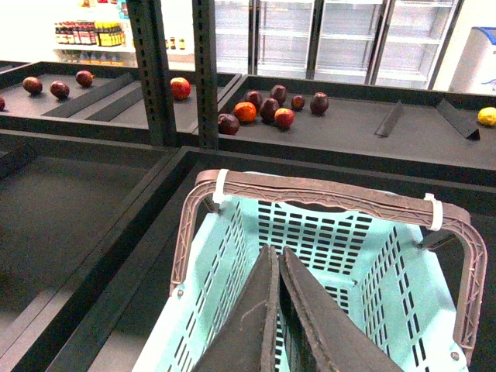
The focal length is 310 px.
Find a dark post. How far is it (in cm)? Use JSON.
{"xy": [145, 12], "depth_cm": 69.4}
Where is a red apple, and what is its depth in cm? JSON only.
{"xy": [284, 115], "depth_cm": 117.3}
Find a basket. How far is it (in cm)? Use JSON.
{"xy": [366, 257], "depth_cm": 53.4}
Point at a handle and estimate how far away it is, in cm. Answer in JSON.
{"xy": [384, 205], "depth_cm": 28.4}
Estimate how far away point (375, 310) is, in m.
0.455
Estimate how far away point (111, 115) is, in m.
1.268
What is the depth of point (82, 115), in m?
1.235
